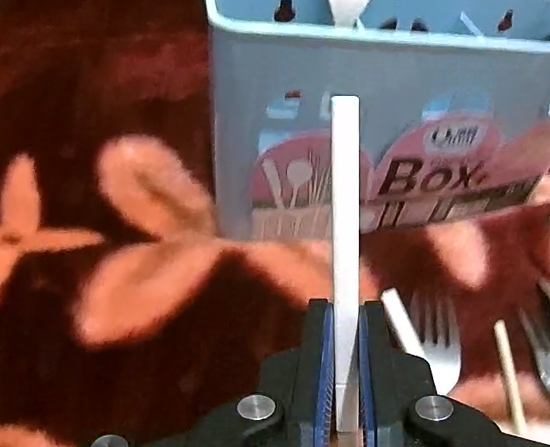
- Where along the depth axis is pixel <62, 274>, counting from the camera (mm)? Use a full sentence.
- Relative to the camera, pixel <62, 274> sits at a depth of 206 mm.
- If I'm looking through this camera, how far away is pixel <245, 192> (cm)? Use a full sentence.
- Looking through the camera, pixel <245, 192> is about 20.6 cm away.
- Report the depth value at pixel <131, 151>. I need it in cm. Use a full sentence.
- From the viewpoint of this photo, pixel <131, 151> is 26.0 cm away.
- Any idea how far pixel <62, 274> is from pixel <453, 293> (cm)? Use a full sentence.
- The vector from pixel <62, 274> to pixel <453, 293> has a length of 18.4 cm.
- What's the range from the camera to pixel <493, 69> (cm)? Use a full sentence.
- Seen from the camera, pixel <493, 69> lies at a depth of 16.3 cm.
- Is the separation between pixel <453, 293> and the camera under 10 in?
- Yes.
